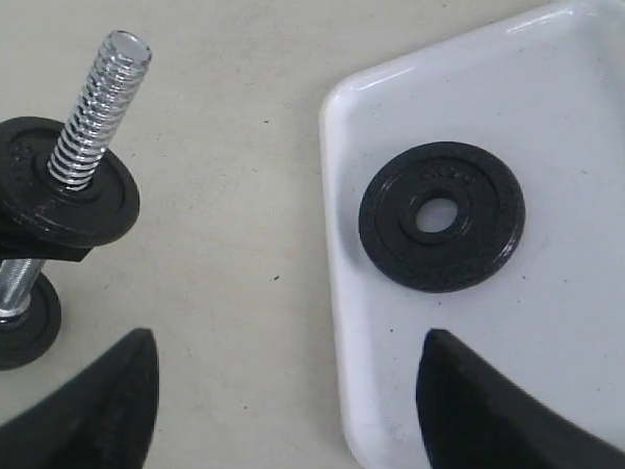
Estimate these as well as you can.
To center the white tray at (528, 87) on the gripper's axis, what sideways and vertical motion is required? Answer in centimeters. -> right by 14.9 and up by 4.3
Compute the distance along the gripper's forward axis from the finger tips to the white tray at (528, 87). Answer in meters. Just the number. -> 0.223
